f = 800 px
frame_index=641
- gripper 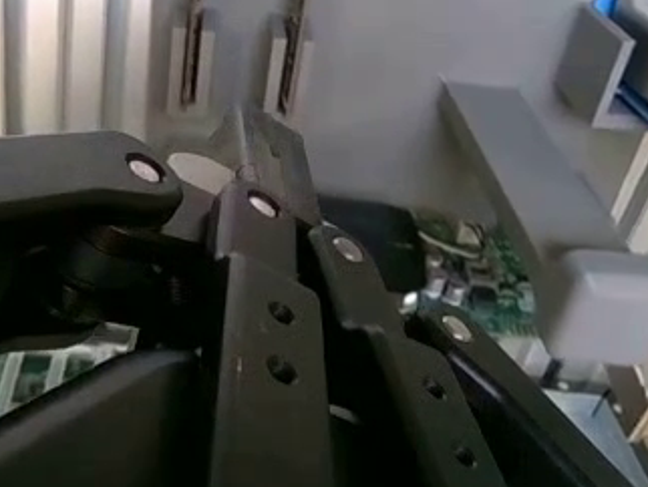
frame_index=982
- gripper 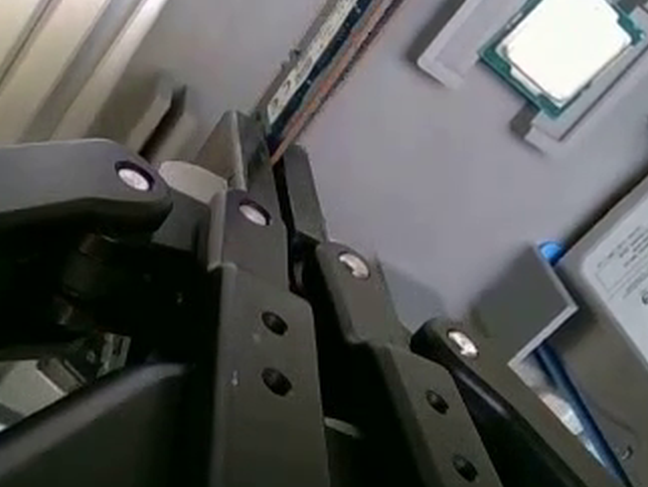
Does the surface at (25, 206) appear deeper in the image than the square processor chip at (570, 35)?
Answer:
No
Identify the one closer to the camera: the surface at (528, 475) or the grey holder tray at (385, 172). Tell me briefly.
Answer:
Going with the surface at (528, 475).
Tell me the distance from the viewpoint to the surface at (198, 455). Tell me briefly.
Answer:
The surface at (198, 455) sits about 0.071 metres away.
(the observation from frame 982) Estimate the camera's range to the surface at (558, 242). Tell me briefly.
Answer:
I'd say 0.312 metres.
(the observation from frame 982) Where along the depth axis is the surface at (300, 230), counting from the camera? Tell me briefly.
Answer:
Somewhere near 0.133 metres.
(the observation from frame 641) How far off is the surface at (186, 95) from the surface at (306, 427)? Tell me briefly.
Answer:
About 0.231 metres, straight-line.
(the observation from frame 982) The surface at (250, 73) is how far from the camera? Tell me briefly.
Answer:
The depth is 0.258 metres.
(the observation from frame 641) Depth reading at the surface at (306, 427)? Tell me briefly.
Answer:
The surface at (306, 427) sits about 0.079 metres away.
